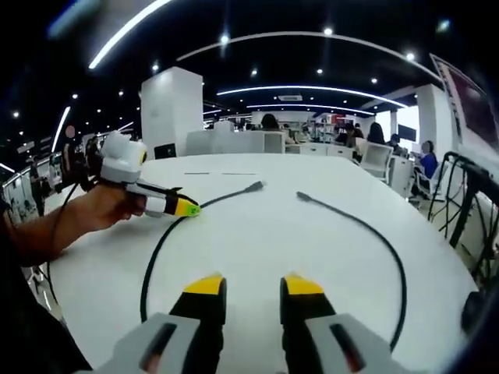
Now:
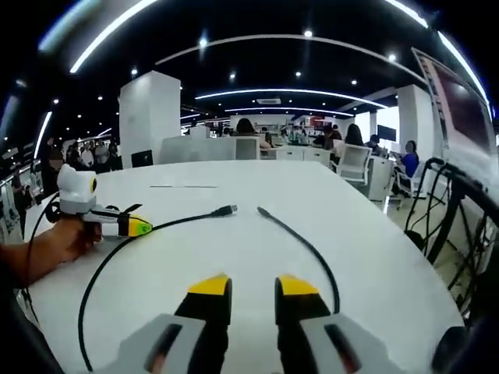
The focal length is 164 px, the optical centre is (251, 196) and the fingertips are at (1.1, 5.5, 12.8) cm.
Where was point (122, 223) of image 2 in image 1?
[169, 200]
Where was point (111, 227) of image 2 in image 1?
[158, 203]
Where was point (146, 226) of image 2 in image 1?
[195, 208]
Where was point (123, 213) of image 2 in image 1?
[171, 191]
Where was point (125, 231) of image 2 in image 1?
[171, 209]
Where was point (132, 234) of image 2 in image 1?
[180, 213]
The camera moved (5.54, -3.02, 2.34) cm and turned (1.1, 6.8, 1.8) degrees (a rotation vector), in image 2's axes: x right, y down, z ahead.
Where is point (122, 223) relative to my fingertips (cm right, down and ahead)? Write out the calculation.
Match in image 1: (169, 200)
Lens distortion: too large to triangulate
Depth ≈ 20.2 cm
Right of the camera ≈ -21.0 cm
Down from the camera ≈ 4.3 cm
From the fingertips = (right, down, depth) - fingertips = (-21.0, 4.3, 20.2) - (1.1, 5.5, 12.8) = (-22.1, -1.2, 7.4) cm
If I closed now, would that point be between the fingertips? no
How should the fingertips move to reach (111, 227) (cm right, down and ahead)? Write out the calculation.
Match in image 1: (158, 203)
Lens distortion: too large to triangulate
Depth ≈ 19.2 cm
Right of the camera ≈ -22.8 cm
Down from the camera ≈ 5.1 cm
From the fingertips = (right, down, depth) - fingertips = (-22.8, 5.1, 19.2) - (1.1, 5.5, 12.8) = (-23.9, -0.4, 6.4) cm
If I closed now, would that point be between the fingertips? no
